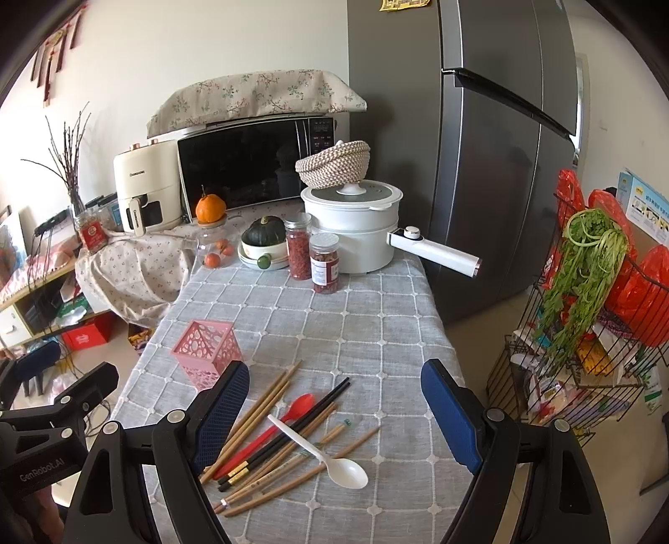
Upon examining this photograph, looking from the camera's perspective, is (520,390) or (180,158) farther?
(180,158)

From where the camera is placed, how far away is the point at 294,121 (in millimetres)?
578

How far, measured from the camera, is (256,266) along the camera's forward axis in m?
0.600

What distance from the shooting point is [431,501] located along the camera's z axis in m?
0.215

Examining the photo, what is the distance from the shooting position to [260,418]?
0.321m

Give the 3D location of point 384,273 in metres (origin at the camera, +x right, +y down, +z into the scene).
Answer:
(0.113, -0.048, 0.598)

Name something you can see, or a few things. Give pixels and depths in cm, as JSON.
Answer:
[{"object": "glossy red plastic spoon", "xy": [293, 412], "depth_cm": 33.0}, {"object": "grey checked tablecloth", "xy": [377, 335], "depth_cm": 45.4}, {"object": "white electric pot", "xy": [356, 226], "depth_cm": 50.9}, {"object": "white plastic spoon", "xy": [334, 465], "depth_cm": 26.5}]

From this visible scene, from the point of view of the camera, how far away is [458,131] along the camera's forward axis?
44.5 cm

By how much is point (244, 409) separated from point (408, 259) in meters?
0.516

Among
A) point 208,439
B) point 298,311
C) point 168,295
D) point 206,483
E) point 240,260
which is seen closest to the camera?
point 208,439

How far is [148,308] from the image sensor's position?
0.696 m

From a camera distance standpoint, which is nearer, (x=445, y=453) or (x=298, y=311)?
(x=445, y=453)

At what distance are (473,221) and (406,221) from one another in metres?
0.209

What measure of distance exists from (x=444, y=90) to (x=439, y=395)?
646 mm

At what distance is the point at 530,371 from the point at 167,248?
3.219ft

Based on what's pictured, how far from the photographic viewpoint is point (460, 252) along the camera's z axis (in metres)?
0.470

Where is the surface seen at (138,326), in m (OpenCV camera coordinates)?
(-0.692, 0.111, 0.700)

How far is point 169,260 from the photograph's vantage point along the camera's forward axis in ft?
2.165
